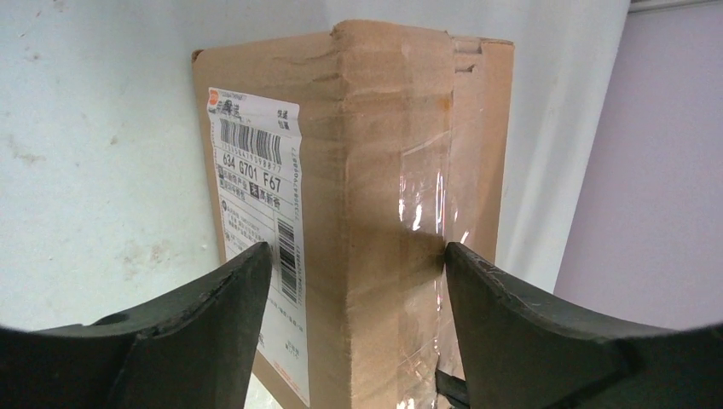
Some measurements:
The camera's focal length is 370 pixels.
**The white label at pixel [254, 121], relative to the gripper: left side or right side?**
Going by the photo, left.

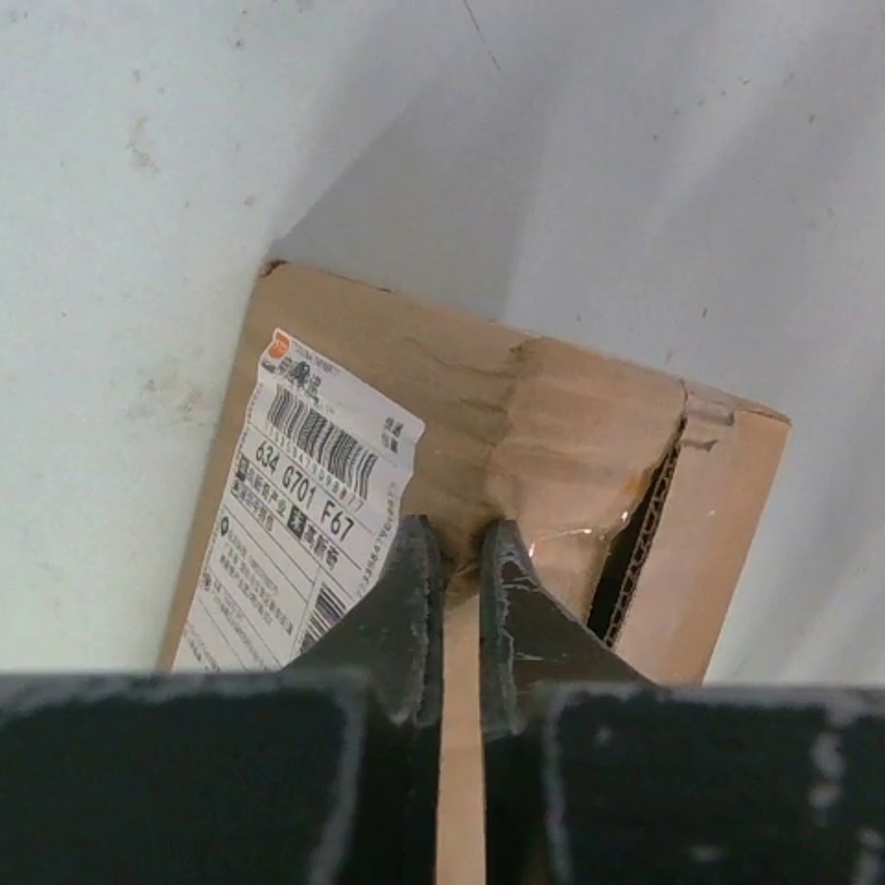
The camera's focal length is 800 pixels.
**The white label at pixel [327, 437], relative to the gripper: left side or right side?**
Going by the photo, left.

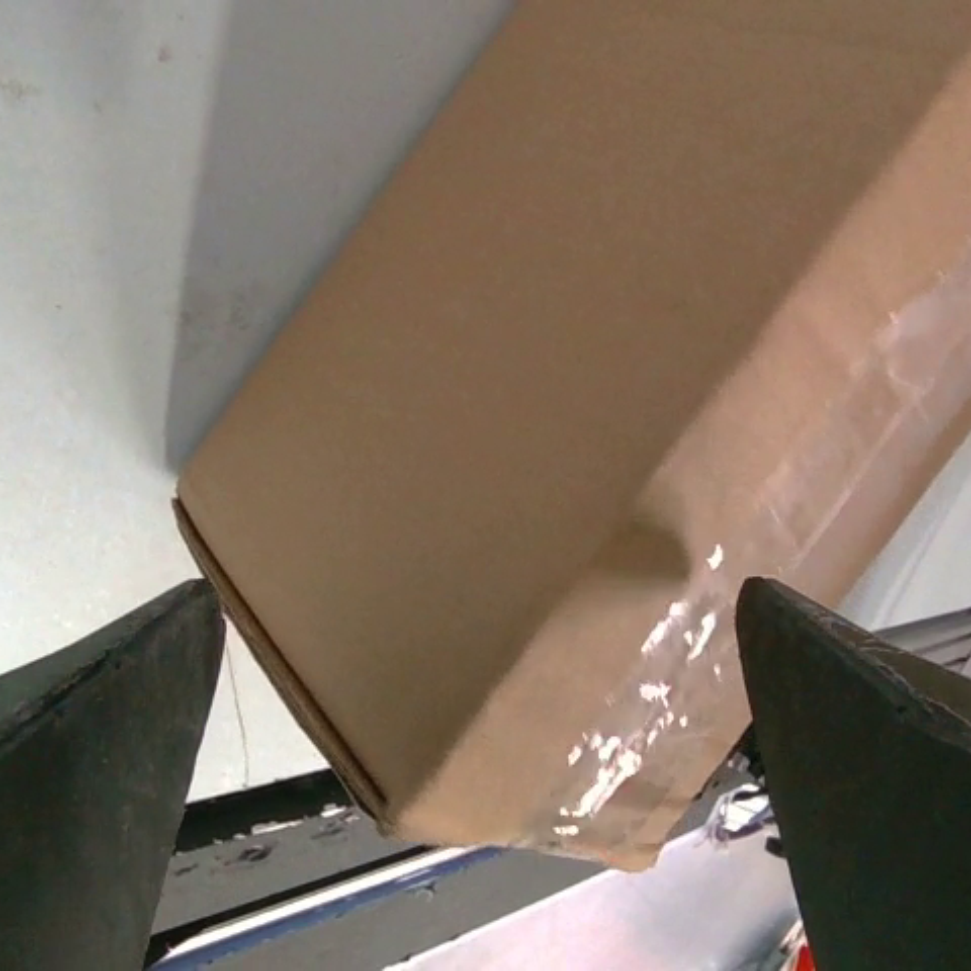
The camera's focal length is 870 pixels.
**The box at pixel [684, 298], relative to the gripper: left side or right side?**
Going by the photo, right.

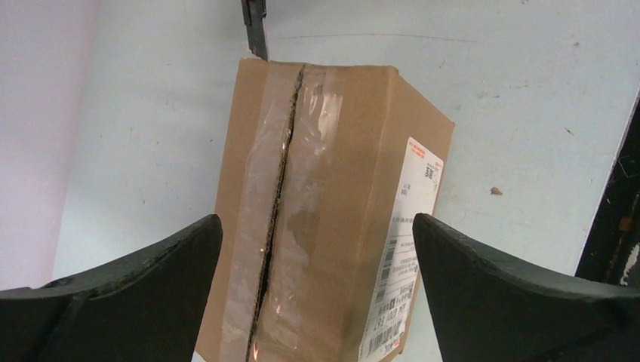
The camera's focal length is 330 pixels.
**The white label at pixel [420, 173], relative to the gripper: left side or right side?**
Going by the photo, right.

